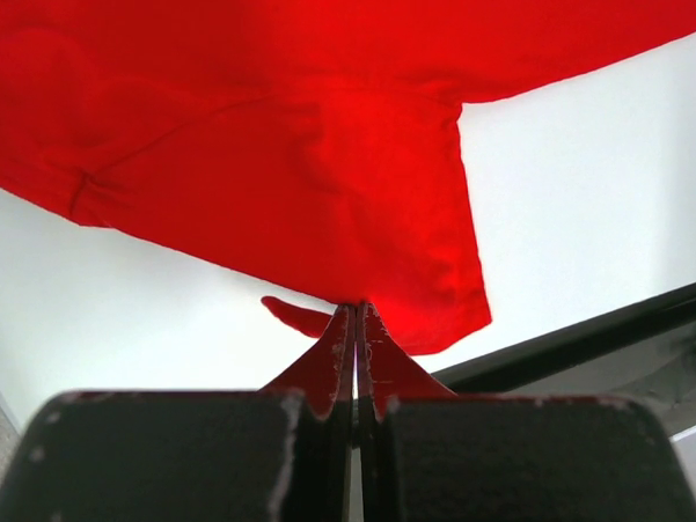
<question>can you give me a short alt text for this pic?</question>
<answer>a dark two-fingered gripper at the edge of a red cloth lying on a white surface.</answer>
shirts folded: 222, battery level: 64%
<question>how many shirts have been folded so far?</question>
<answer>222 shirts have been folded so far.</answer>
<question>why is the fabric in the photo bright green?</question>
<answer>it isn't green, the fabric is bright red.</answer>
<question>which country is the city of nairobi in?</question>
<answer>nairobi is in kenya.</answer>
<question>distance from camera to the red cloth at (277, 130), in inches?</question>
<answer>approximately 8.7 inches</answer>
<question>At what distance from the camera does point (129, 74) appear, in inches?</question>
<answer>approximately 7.9 inches</answer>
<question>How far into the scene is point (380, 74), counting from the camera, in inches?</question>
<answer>approximately 9.1 inches</answer>
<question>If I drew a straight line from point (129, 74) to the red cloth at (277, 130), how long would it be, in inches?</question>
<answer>approximately 2.7 inches</answer>
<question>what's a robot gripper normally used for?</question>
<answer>grabbing and holding things</answer>
